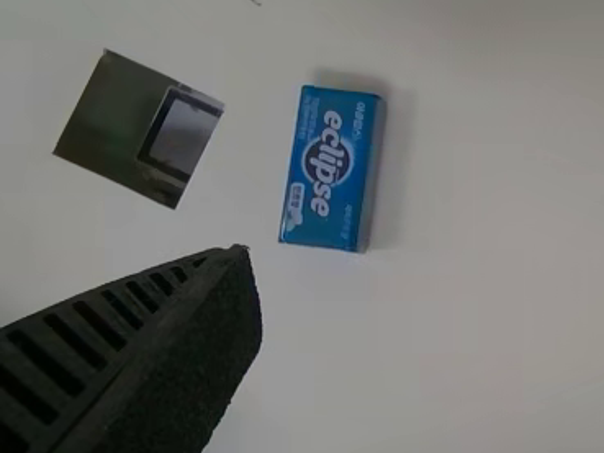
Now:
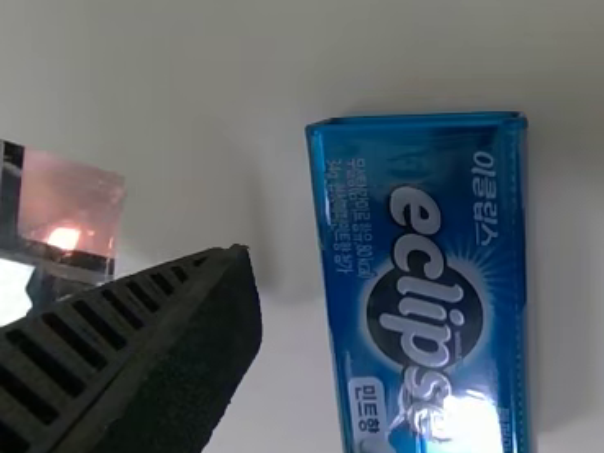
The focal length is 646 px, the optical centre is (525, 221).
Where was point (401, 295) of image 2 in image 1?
[321, 153]
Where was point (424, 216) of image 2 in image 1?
[336, 122]
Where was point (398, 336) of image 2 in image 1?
[316, 169]
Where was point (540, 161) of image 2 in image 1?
[392, 128]
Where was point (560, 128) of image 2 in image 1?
[402, 116]
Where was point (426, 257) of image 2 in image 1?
[333, 140]
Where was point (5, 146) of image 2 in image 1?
[185, 89]
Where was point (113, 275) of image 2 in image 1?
[207, 148]
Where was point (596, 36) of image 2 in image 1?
[421, 84]
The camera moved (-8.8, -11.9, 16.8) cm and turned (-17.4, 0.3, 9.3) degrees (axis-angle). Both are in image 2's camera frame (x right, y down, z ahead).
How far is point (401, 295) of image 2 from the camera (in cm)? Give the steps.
Match in image 1: (321, 153)
Lens distortion: small
With the camera's turn undone = (321, 153) rotated by (17.4, -0.3, -9.3) degrees = (276, -20)
Parallax in y = -20 - 295 = -315 px
Pixels from centre = -20 - 221 = -241 px
Depth = (focal length * move down - pixels from centre * move ahead) / parallax = (646 * (-11.9) - (-241) * 16.8) / (-315) = (-7687.4 - (-4048.8)) / (-315) = -3638.6 / (-315) = 11.6 cm
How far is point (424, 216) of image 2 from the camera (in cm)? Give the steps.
Match in image 1: (336, 122)
Lens distortion: small
With the camera's turn undone = (336, 122) rotated by (17.4, -0.3, -9.3) degrees = (283, -58)
Parallax in y = -58 - 216 = -274 px
Pixels from centre = -58 - 221 = -279 px
Depth = (focal length * move down - pixels from centre * move ahead) / parallax = (646 * (-11.9) - (-279) * 16.8) / (-274) = (-7687.4 - (-4687.2)) / (-274) = -3000.2 / (-274) = 10.9 cm
